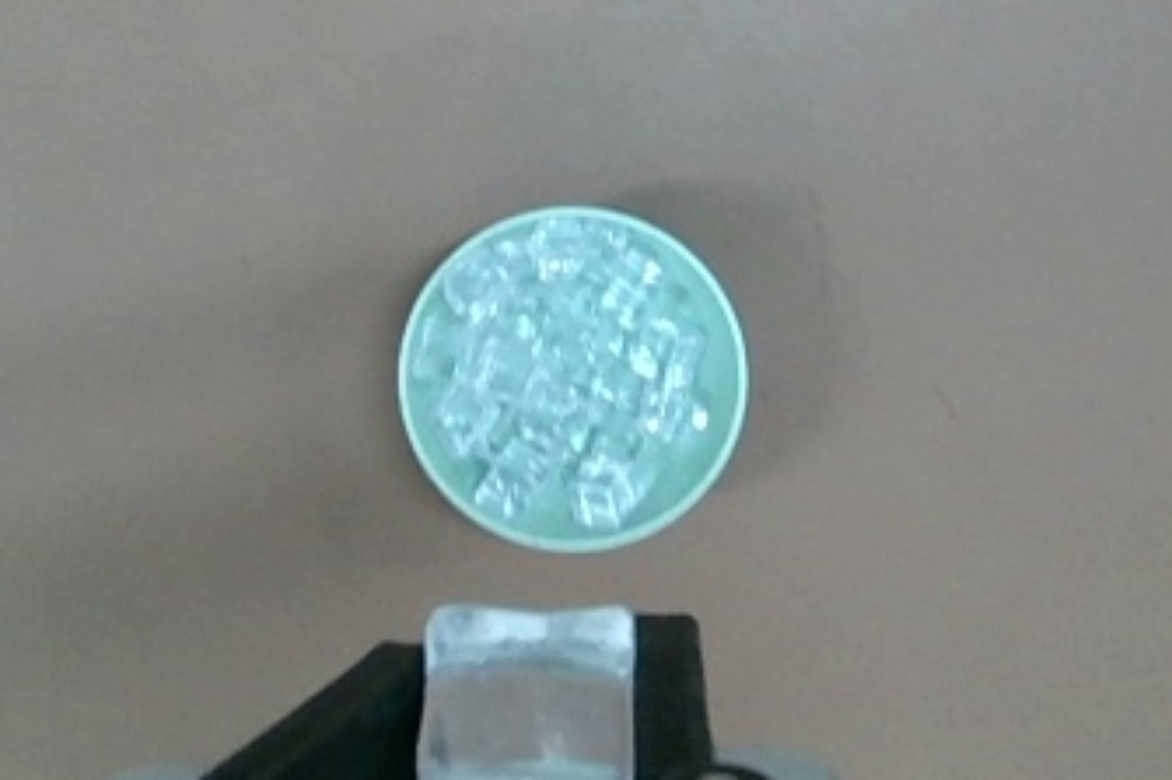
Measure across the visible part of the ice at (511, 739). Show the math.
Real size: about 2.1 cm
Edges: (421, 739), (631, 739)
Size in pixels = 631 - 421 = 210 px
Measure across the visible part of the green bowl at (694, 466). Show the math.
Real size: about 13.5 cm
Edges: (400, 379), (746, 379)
Size in pixels = 746 - 400 = 346 px
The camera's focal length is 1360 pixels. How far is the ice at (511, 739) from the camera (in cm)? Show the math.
Depth = focal length * real size / size in pixels = 1360 * 2.1 / 210 = 13.6 cm
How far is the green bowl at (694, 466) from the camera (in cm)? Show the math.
Depth = focal length * real size / size in pixels = 1360 * 13.5 / 346 = 53.1 cm
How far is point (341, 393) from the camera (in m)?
0.57
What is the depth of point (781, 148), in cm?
56.4
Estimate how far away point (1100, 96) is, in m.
0.56
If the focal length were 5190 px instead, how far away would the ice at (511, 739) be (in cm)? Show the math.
Depth = focal length * real size / size in pixels = 5190 * 2.1 / 210 = 51.9 cm
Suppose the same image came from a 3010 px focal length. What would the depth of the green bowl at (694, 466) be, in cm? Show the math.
Depth = focal length * real size / size in pixels = 3010 * 13.5 / 346 = 117.4 cm
